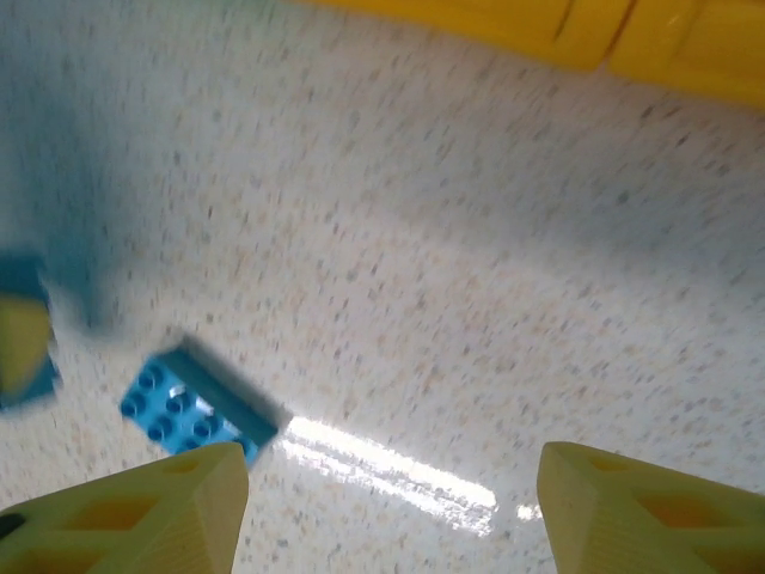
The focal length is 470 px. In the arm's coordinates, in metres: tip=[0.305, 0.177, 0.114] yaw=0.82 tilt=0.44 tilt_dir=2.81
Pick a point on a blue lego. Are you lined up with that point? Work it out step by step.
Blue lego: pixel (176, 401)
Going straight down, the gripper lands at: (437, 360)
Offset right in the picture ≈ -0.110 m
Offset up in the picture ≈ -0.017 m
Picture right, in the arm's axes = (cos(yaw), sin(yaw)) = (cos(0.82), sin(0.82)) = (0.682, 0.731)
Picture up, in the arm's axes = (-sin(yaw), cos(yaw)) = (-0.731, 0.682)
Move = offset right × picture right + offset up × picture up = -0.110 × (0.682, 0.731) + (-0.017) × (-0.731, 0.682) = (-0.063, -0.092) m
Goal = tip + move = (0.305, 0.177) + (-0.063, -0.092) = (0.242, 0.085) m
Length of the move = √((-0.063)² + (-0.092)²) = 0.112 m
Lined up (within 0.02 m)? 0.112 ≥ 0.02, so no
